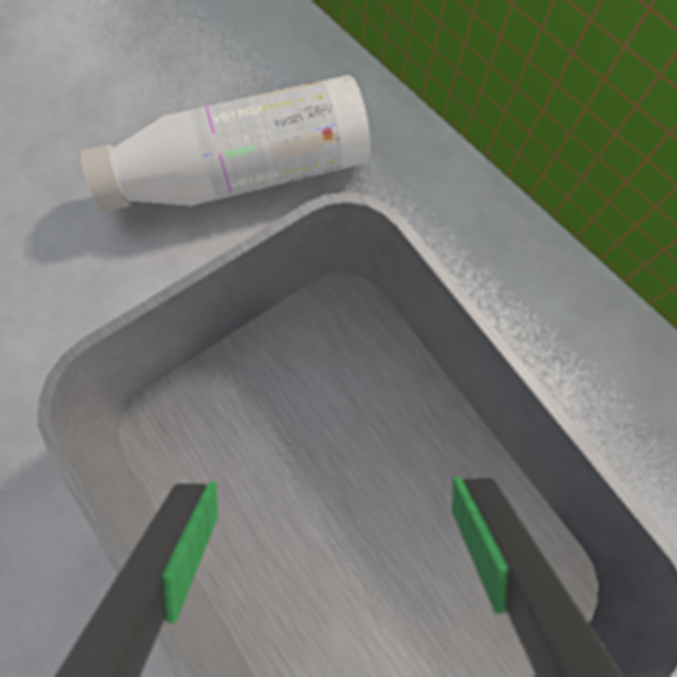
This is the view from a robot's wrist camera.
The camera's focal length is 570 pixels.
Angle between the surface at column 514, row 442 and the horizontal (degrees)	89
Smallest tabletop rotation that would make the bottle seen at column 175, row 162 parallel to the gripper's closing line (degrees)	16
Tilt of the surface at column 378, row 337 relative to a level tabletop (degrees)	0
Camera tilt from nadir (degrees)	17
